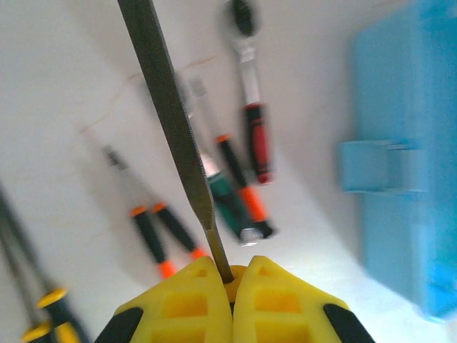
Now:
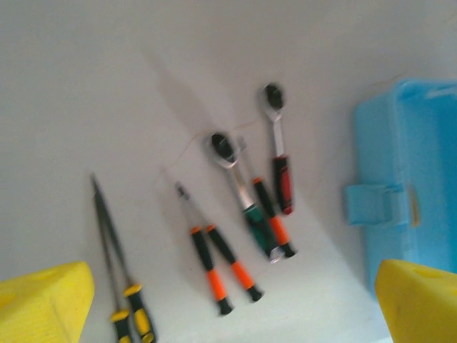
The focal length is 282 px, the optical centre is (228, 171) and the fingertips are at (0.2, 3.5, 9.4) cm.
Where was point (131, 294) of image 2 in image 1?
[50, 303]
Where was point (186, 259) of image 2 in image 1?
[128, 250]
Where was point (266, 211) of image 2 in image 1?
[236, 179]
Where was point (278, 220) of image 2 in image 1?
[251, 191]
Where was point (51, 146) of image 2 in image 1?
out of view
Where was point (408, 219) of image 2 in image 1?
[422, 186]
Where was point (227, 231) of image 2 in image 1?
[182, 210]
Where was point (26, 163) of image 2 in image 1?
out of view
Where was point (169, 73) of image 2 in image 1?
out of view
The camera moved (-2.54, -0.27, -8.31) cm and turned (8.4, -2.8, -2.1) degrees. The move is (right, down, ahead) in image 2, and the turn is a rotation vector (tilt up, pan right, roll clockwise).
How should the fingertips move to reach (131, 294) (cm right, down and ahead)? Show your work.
Same point in image 1: (50, 303)
Lens distortion: small
Without the rotation = (50, 303) rotated by (-8.4, 2.8, 2.1) degrees = (50, 345)
Disparity in x = 50 - 131 = -81 px
Pixels from centre = 50 - 228 = -178 px
Depth = (focal length * move right - pixels from centre * move ahead) / disparity = (282 * (-2.54) - (-178) * (-8.31)) / (-81) = (-716.28 - 1479.18) / (-81) = -2195.46 / (-81) = 27.1 cm
Right of the camera ~ -9.5 cm
Down from the camera ~ 12.0 cm
Offset = (right, down, depth) - fingertips = (-9.5, 12.0, 27.1) - (0.2, 3.5, 9.4) = (-9.7, 8.5, 17.7) cm
Between the fingers? no
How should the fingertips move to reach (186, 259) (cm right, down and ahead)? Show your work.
Same point in image 1: (128, 250)
Lens distortion: small
Without the rotation = (128, 250) rotated by (-8.4, 2.8, 2.1) degrees = (135, 291)
Disparity in x = 135 - 186 = -51 px
Pixels from centre = 135 - 228 = -93 px
Depth = (focal length * move right - pixels from centre * move ahead) / disparity = (282 * (-2.54) - (-93) * (-8.31)) / (-51) = (-716.28 - 772.83) / (-51) = -1489.11 / (-51) = 29.2 cm
Right of the camera = (x - centre x) * depth / focal length = (186 - 228) * 29.2 / 282 = -4.3 cm
Down from the camera = (y - centre y) * depth / focal length = (259 - 171) * 29.2 / 282 = 9.1 cm
Offset = (right, down, depth) - fingertips = (-4.3, 9.1, 29.2) - (0.2, 3.5, 9.4) = (-4.5, 5.6, 19.8) cm
Between the fingers? no
